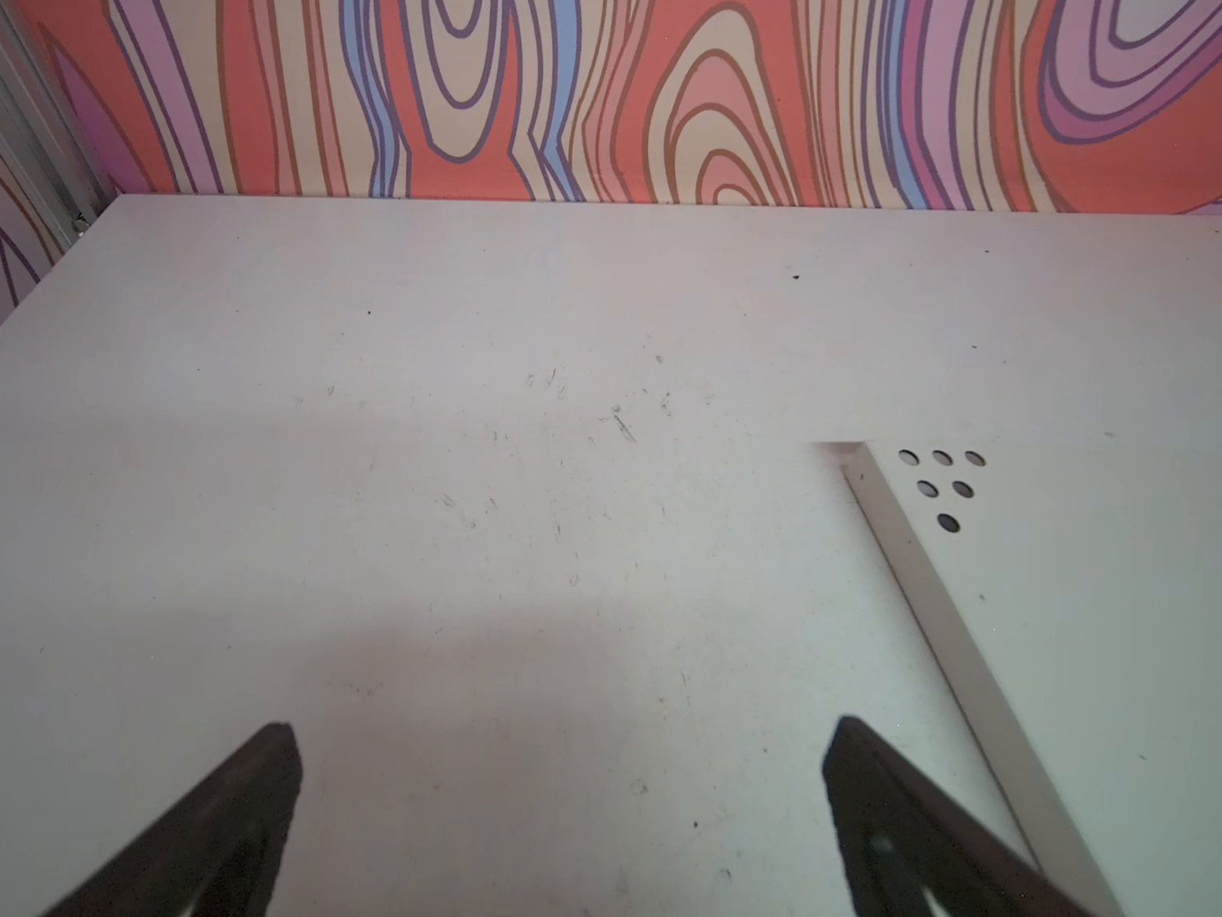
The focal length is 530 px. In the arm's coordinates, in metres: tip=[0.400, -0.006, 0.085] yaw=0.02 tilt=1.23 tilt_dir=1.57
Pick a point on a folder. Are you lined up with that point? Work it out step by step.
Folder: at (1103, 614)
Where the gripper would land, going straight down: (530, 843)
Gap right in the picture ≈ 0.207 m
Gap up in the picture ≈ 0.063 m
Picture right, in the arm's axes = (cos(yaw), sin(yaw)) = (cos(0.02), sin(0.02)) = (1.000, 0.020)
Picture up, in the arm's axes = (-sin(yaw), cos(yaw)) = (-0.020, 1.000)
Move = gap right * picture right + gap up * picture up = 0.207 * (1.000, 0.020) + 0.063 * (-0.020, 1.000) = (0.206, 0.067) m
Goal = tip + move = (0.400, -0.006) + (0.206, 0.067) = (0.606, 0.061) m
Length of the move = sqrt(0.206^2 + 0.067^2) = 0.217 m
Lined up (within 0.02 m)? 0.217 >= 0.02, so no
